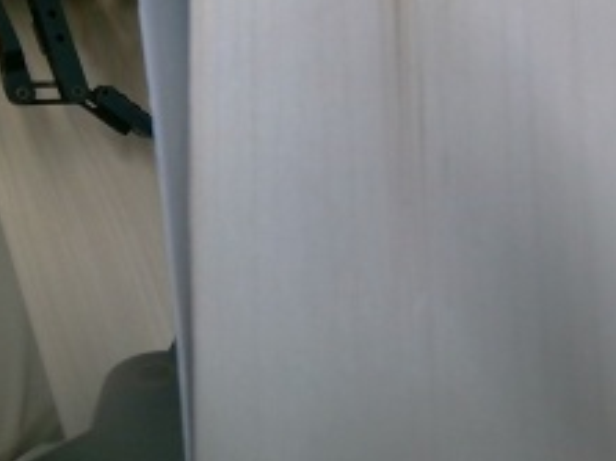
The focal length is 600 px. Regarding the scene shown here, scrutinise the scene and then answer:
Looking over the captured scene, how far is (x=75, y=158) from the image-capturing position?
315 millimetres

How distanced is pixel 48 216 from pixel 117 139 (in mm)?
52

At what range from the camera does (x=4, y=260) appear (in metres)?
0.390

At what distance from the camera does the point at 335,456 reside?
0.196ft

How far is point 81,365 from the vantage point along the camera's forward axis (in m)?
0.289

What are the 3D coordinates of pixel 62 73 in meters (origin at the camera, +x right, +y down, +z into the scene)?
(-0.107, -0.068, 0.266)

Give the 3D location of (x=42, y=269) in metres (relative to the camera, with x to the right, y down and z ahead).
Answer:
(-0.131, 0.019, 0.303)

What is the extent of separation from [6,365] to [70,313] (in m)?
0.131

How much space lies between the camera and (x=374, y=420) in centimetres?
6.0

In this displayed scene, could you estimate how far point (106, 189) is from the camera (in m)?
0.309

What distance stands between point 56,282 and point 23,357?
0.125 metres

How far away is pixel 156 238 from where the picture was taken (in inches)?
11.81

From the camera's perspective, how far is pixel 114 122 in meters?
0.287

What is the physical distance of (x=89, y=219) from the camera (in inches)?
12.06

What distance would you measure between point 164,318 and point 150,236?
0.138 feet

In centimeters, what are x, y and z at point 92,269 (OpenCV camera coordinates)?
(-10.6, 1.9, 30.0)

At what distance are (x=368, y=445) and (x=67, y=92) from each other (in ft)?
0.823

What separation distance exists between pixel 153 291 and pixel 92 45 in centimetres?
14.0
